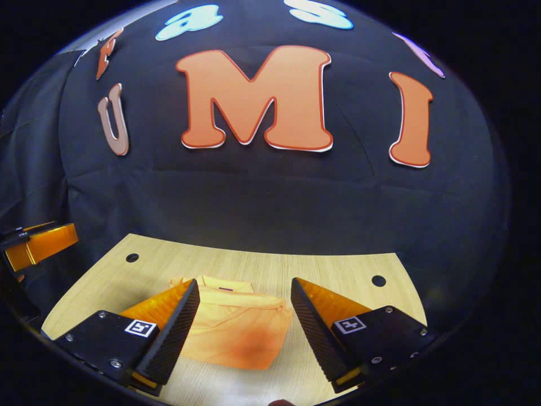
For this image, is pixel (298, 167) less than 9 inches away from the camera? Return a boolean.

False

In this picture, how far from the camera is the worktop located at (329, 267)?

Around 20.6 inches.

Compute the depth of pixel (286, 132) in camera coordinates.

Around 14.6 inches.

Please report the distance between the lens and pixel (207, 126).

Around 14.8 inches.

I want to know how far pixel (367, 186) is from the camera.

Around 16.6 inches.

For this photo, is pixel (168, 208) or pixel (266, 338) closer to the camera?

Pixel (266, 338).

